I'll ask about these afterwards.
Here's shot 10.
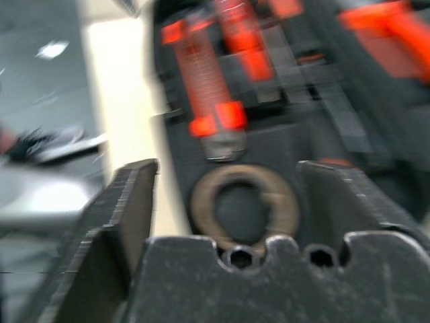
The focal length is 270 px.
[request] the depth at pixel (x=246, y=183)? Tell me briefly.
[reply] 153 mm, roughly.
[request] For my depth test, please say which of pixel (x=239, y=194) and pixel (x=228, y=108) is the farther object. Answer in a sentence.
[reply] The more distant is pixel (x=228, y=108).
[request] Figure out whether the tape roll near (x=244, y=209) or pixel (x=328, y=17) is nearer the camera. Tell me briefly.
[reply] The tape roll near (x=244, y=209), it seems.
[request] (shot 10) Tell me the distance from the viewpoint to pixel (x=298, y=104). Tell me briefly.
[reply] 176 mm, roughly.
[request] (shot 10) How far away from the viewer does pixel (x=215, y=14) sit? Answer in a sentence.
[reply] I'd estimate 223 mm.
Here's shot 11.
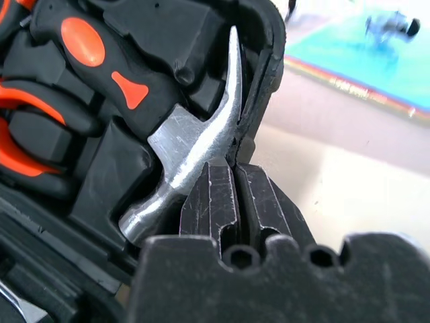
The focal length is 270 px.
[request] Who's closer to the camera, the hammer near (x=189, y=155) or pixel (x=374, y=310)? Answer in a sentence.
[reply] I'd say pixel (x=374, y=310).
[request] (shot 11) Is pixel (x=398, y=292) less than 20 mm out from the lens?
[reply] no
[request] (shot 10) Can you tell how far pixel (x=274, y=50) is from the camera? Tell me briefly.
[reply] About 200 mm.
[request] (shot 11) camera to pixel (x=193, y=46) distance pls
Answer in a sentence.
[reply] It's roughly 93 mm from the lens.
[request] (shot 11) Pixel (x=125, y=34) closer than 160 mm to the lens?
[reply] yes
